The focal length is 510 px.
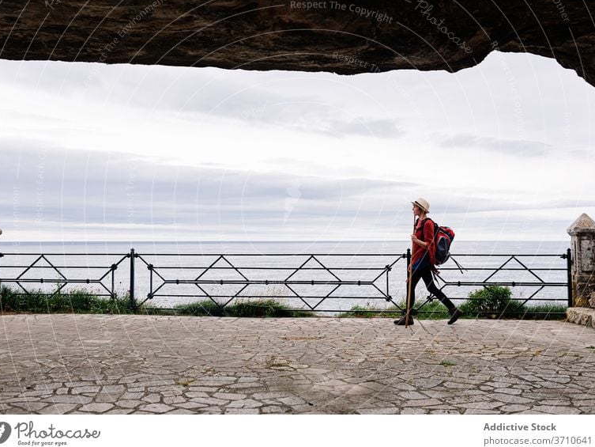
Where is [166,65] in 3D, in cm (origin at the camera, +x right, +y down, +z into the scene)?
(-152, -183, 585)

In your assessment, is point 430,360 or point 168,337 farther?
point 168,337

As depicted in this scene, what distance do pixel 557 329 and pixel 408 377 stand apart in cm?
472

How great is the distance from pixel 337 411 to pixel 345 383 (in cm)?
92

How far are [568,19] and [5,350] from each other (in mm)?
7724

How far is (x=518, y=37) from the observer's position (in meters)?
5.25

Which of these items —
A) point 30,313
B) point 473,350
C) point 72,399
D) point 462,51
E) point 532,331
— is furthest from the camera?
point 30,313

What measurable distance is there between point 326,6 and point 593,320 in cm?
728

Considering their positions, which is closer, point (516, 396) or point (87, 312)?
point (516, 396)

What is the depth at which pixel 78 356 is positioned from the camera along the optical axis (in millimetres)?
6400

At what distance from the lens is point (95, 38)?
16.9 feet

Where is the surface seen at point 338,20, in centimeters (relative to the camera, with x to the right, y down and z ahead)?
(39, -195, 488)

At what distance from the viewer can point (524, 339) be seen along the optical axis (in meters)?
7.78

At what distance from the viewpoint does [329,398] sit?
15.1ft

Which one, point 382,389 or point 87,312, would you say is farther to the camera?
point 87,312

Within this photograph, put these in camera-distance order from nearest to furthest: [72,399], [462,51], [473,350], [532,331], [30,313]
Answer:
1. [72,399]
2. [462,51]
3. [473,350]
4. [532,331]
5. [30,313]

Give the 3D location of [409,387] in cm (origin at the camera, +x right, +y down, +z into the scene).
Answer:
(110, 161, 499)

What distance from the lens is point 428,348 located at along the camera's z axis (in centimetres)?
692

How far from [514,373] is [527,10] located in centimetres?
372

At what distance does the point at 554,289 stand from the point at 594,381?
4600 cm

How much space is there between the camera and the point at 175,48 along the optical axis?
17.8 ft

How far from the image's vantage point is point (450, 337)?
781 cm

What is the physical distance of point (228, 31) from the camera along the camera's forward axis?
16.5ft
